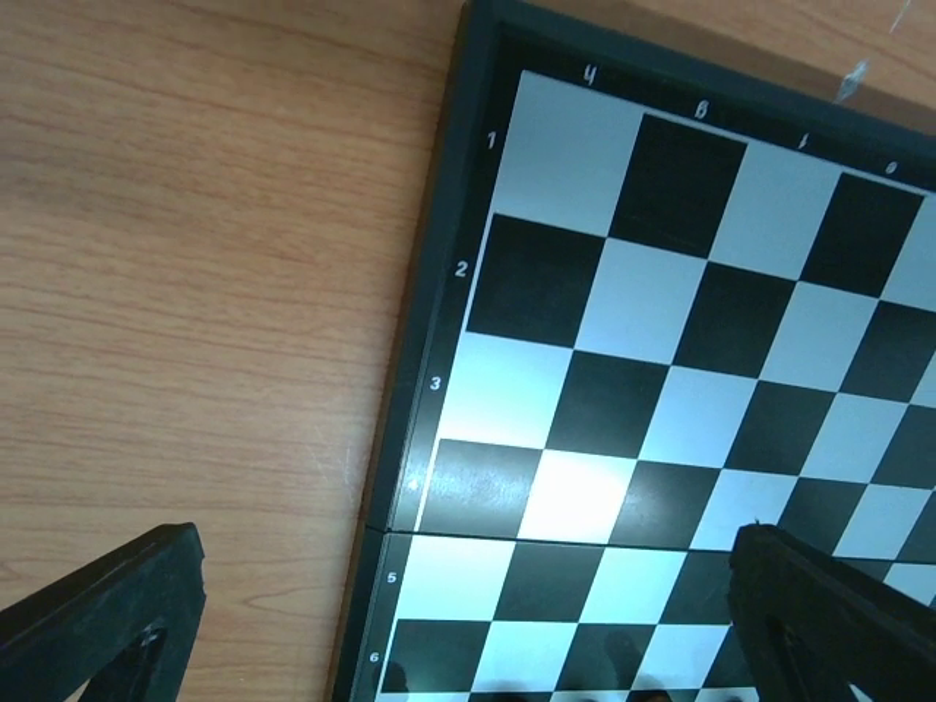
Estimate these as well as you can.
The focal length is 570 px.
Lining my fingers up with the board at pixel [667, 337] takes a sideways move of 5.8 cm to the right.
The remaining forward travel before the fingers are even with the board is 7.9 cm.
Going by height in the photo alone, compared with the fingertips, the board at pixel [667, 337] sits higher.
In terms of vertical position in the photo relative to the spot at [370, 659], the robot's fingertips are further up.
